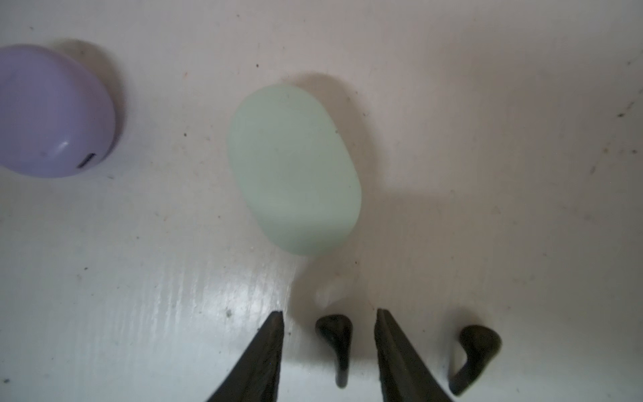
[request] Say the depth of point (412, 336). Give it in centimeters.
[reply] 10.6 cm
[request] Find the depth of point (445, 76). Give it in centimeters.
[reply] 10.0 cm
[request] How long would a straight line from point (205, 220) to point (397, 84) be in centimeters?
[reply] 10.4 cm
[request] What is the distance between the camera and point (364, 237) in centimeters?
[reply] 10.4 cm
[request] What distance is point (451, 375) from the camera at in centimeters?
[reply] 10.6 cm
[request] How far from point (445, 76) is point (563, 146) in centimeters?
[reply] 6.1 cm
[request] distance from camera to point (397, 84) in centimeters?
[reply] 10.0 cm
